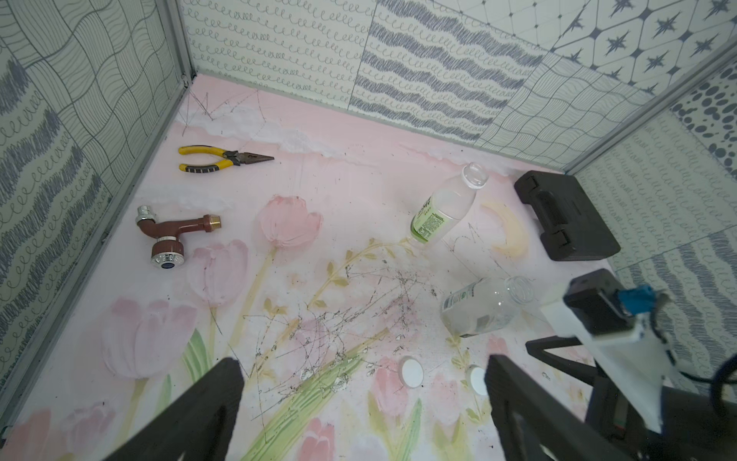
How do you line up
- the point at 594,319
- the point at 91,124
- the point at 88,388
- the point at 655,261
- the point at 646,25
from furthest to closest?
the point at 655,261
the point at 646,25
the point at 91,124
the point at 88,388
the point at 594,319

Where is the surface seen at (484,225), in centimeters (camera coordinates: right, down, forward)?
(29.7, 0.4, 63.7)

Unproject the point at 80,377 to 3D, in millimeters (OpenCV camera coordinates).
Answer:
(-331, 168, 301)

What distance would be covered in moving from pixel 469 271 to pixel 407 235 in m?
0.153

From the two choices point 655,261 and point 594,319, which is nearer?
point 594,319

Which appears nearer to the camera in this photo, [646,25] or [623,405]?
[623,405]

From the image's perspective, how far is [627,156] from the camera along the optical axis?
77.6 cm

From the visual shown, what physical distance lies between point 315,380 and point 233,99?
1.859 feet

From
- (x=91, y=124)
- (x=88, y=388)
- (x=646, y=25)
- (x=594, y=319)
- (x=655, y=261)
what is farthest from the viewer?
(x=655, y=261)

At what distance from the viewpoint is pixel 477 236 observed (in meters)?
0.613

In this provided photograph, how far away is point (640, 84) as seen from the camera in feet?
2.222

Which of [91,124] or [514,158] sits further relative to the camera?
[514,158]

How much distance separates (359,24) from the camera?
1.823 ft

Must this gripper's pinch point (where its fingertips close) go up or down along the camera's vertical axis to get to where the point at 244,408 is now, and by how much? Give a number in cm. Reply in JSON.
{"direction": "down", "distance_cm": 17.2}

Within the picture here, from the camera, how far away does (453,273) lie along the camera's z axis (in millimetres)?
538

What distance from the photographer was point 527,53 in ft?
1.997

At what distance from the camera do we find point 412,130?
2.501 feet

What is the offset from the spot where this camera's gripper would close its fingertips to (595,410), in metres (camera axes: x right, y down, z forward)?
(0.169, 0.077, 0.093)

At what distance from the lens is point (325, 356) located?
39.1cm

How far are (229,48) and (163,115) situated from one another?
0.204 metres

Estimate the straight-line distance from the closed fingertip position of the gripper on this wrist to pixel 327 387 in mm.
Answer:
329

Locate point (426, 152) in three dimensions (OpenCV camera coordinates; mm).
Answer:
(172, -183, 710)

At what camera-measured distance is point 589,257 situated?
25.31 inches

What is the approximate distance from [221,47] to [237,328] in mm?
577

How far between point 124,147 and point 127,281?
0.811 ft

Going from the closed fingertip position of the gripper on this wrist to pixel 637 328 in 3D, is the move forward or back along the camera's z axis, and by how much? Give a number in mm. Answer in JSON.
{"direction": "forward", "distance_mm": 70}

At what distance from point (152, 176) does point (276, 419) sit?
41.4 centimetres
